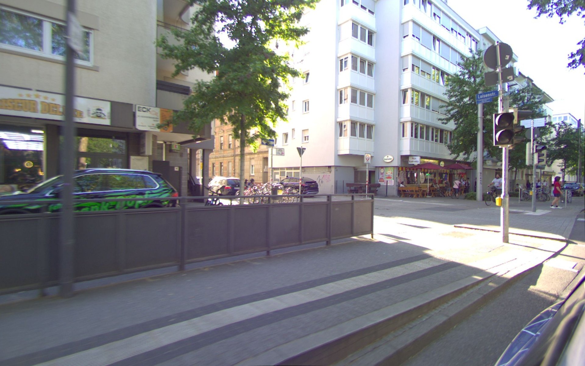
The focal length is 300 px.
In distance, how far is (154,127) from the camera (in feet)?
34.3

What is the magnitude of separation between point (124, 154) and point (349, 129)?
697 inches

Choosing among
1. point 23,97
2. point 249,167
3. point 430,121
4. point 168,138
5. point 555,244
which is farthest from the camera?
point 249,167

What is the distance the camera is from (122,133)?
11543 mm

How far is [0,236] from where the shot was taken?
2878mm

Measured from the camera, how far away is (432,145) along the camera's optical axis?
27354 mm

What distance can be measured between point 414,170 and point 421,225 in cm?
2046

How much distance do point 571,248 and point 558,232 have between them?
267cm

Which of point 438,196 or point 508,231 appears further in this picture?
point 438,196

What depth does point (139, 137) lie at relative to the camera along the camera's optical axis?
38.5 feet

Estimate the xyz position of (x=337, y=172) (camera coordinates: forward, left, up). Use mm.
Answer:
(26070, -4191, 604)

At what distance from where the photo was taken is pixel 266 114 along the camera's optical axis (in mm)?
11111

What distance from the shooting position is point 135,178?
25.2 feet

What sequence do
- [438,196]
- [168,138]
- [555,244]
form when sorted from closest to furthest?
[555,244], [168,138], [438,196]

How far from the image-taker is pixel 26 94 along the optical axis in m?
8.25

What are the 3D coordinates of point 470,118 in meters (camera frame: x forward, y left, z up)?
(23.44, -14.13, 4.54)

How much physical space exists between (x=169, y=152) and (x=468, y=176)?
33.3 metres

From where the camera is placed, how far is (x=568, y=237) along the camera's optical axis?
25.0 ft

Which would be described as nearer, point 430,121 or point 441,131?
point 430,121

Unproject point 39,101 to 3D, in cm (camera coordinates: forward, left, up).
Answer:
(843, 694, 208)

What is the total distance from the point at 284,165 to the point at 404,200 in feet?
44.4

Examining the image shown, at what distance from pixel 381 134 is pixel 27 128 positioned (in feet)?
77.4
